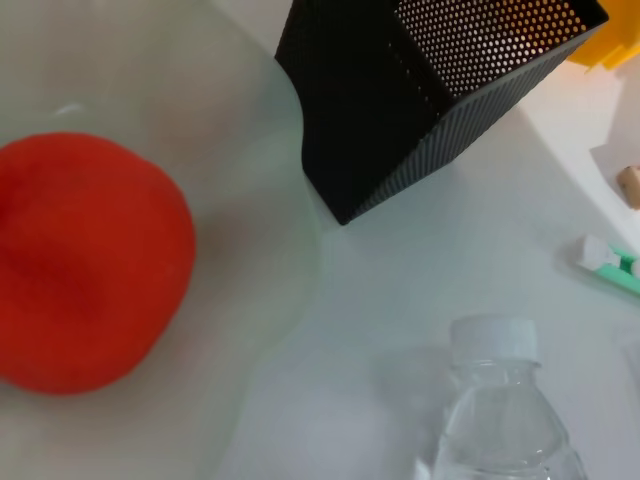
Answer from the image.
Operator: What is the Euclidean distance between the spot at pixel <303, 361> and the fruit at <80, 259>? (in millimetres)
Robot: 106
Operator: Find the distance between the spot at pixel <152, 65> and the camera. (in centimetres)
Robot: 24.1
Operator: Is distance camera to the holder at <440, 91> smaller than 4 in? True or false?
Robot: false
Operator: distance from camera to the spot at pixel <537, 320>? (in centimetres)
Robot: 28.5
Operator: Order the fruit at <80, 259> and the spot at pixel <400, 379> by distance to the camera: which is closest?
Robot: fruit at <80, 259>
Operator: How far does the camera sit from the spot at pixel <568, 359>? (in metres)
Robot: 0.283
